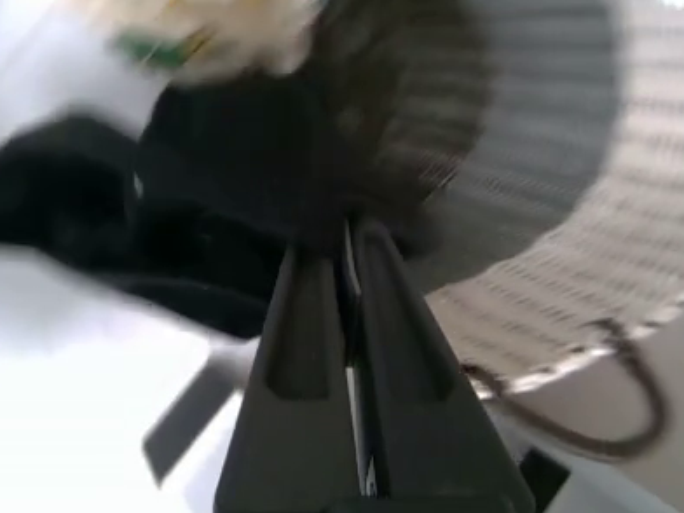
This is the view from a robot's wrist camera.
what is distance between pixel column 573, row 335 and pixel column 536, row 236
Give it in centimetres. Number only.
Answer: 16.7
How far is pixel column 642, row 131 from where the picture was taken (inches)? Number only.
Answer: 22.1
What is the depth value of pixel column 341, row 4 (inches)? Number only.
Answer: 26.7
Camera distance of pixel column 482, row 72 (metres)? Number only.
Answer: 0.663
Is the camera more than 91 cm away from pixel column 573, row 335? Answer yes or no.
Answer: no
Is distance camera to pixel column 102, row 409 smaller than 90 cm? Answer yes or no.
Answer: yes
